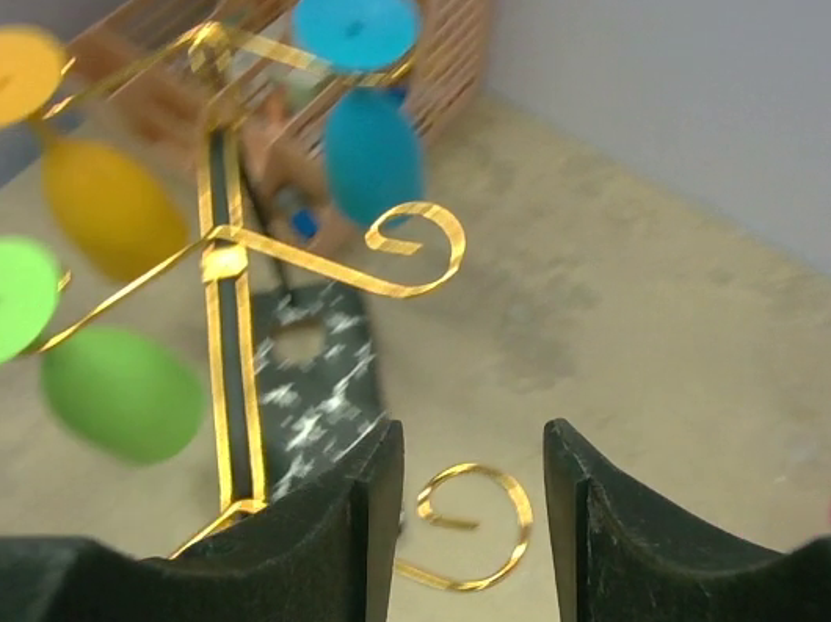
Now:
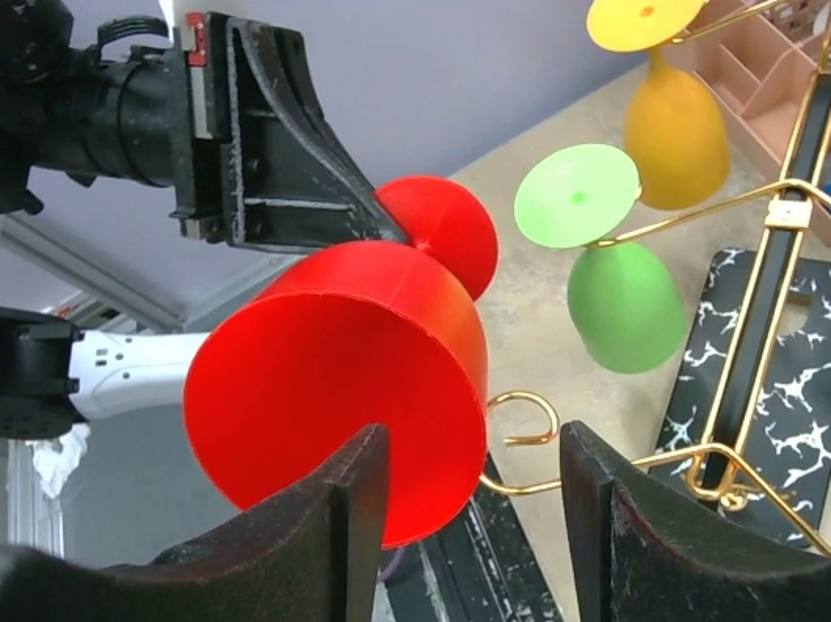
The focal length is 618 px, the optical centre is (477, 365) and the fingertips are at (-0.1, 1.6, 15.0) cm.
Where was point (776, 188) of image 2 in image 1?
[201, 244]
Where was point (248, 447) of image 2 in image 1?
out of view
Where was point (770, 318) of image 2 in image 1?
[240, 366]
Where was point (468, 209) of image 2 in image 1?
out of view
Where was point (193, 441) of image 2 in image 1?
out of view
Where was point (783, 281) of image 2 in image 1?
[239, 327]
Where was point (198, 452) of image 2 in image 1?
out of view
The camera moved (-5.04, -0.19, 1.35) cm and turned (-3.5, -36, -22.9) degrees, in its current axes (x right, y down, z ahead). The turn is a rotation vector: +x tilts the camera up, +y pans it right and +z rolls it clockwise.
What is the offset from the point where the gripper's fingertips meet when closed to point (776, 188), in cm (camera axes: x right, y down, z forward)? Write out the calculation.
Same point in image 1: (201, 244)
Lens distortion: small
With the camera's turn undone = (201, 244) rotated by (3.5, 36, 22.9) degrees = (671, 192)
Shift in x = 671 - 776 = -105 px
Pixels from centre = 671 - 477 = 194 px
Depth = (focal length · move right - pixels from centre · move ahead) / shift = (618 · (-5.04) - 194 · 1.35) / (-105) = (-3114.72 - 261.9) / (-105) = -3376.62 / (-105) = 32.2 cm
Right of the camera ≈ 15.7 cm
Down from the camera ≈ -9.3 cm
From the fingertips = (right, down, depth) - fingertips = (15.7, -9.3, 32.2) - (-0.1, 1.6, 15.0) = (15.8, -10.9, 17.2) cm
Would closing now pinch that exact spot? no
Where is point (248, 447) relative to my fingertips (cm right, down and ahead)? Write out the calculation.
Same point in image 1: out of view, so can't triangulate
Estimated depth ≈ 17.3 cm
Right of the camera = (x - centre x) · depth / focal length = (248 - 477) · 17.3 / 618 = -6.4 cm
Down from the camera = (y - centre y) · depth / focal length = (447 - 365) · 17.3 / 618 = 2.3 cm
From the fingertips = (right, down, depth) - fingertips = (-6.4, 2.3, 17.3) - (-0.1, 1.6, 15.0) = (-6.3, 0.7, 2.3) cm
Would closing now pinch that exact spot? no
